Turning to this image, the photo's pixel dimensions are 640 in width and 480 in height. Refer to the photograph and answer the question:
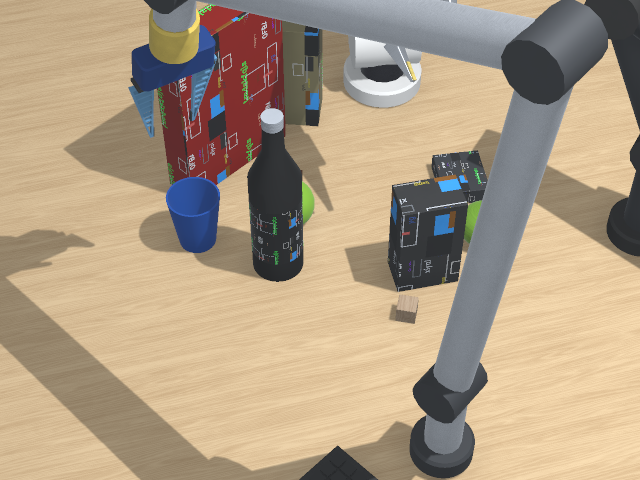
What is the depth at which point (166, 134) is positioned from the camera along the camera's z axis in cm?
187.2

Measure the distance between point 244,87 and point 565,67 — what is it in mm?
902

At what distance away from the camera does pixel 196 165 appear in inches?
74.47

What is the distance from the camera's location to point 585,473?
1624 millimetres

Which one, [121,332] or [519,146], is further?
[121,332]

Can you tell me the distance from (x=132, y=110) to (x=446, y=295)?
636mm

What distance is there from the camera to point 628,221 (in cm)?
185.3

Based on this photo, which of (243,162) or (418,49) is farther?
(243,162)

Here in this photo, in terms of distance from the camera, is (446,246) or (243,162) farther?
(243,162)

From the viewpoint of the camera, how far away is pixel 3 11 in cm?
224.3

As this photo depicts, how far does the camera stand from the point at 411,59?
202.3 cm

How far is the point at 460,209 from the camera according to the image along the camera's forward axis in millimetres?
1710

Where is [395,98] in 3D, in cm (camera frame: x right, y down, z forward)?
(12.5, -23.5, 206.0)

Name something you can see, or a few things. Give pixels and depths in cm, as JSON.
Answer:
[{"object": "cup", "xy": [191, 203], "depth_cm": 187.1}]

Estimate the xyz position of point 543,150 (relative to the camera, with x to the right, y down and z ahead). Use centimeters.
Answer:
(20.6, -8.2, 114.1)

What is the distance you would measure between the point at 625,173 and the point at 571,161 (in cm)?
8.7

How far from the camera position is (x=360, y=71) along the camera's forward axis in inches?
82.05

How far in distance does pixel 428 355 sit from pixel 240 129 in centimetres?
46.9
